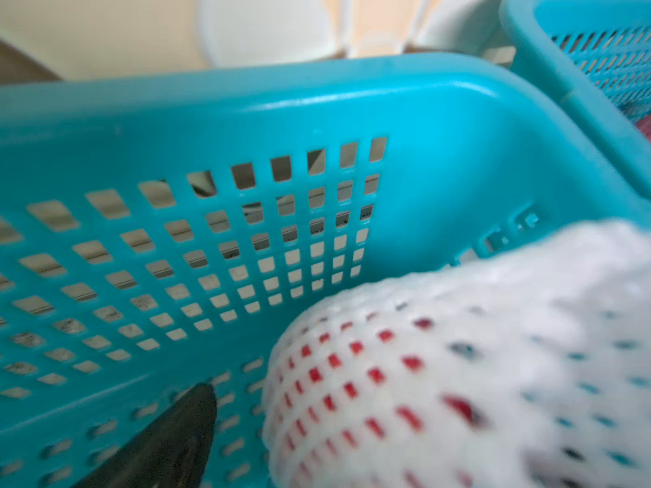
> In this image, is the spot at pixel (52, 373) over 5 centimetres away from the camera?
yes
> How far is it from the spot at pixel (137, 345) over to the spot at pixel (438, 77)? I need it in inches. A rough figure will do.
Roughly 6 inches.
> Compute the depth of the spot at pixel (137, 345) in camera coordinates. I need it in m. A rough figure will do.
0.12 metres from the camera.
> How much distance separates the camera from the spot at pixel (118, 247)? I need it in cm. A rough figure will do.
Approximately 8 centimetres.
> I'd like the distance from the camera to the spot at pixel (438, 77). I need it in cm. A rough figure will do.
Its depth is about 8 centimetres.
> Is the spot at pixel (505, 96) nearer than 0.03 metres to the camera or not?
no
